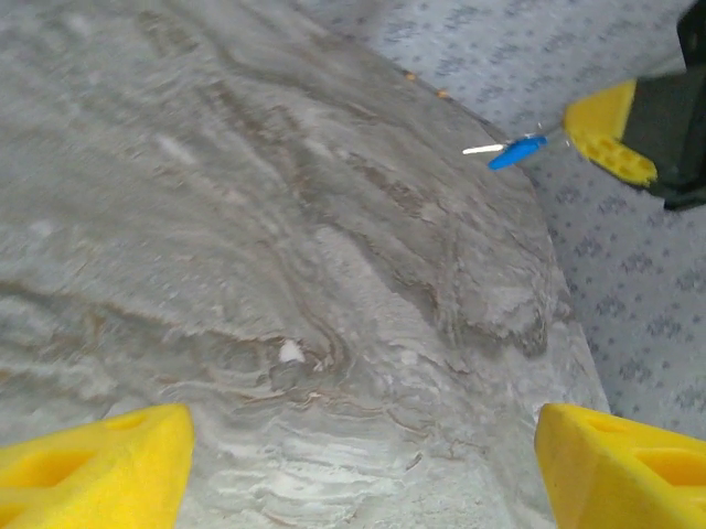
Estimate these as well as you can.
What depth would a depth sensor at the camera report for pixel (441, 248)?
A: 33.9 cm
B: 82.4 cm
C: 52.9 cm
C
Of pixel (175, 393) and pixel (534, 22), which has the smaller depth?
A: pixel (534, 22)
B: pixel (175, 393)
B
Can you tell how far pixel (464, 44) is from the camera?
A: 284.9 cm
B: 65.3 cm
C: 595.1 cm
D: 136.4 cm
B
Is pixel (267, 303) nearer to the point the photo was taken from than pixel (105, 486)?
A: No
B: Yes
A
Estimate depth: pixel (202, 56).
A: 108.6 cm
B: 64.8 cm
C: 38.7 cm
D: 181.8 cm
C
